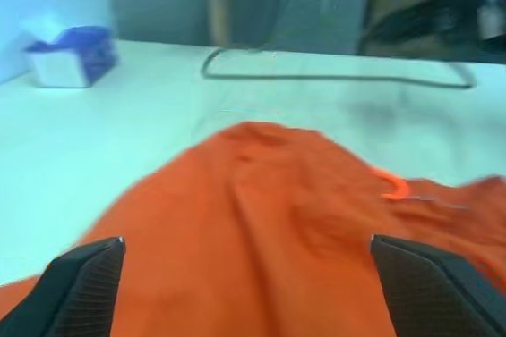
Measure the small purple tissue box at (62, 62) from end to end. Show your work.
Physical span ≈ 14.8 cm
Opposite edges: (33, 72), (114, 46)
Span in the image = √((114 - 33)² + (72 - 46)²) = 85 px
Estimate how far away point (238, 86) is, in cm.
54.3
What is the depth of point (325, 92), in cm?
49.7
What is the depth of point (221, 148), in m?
0.326
